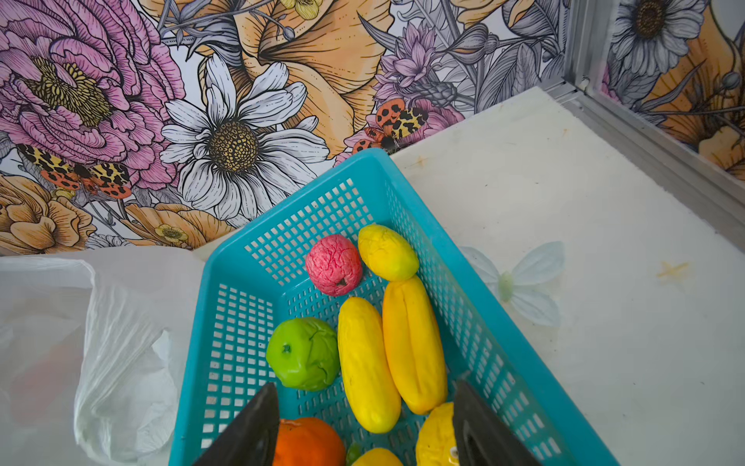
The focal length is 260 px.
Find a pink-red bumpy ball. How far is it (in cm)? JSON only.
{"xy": [334, 265], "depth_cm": 29.0}
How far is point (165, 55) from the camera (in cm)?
37.1
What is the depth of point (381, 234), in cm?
27.6
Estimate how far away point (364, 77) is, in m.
0.413
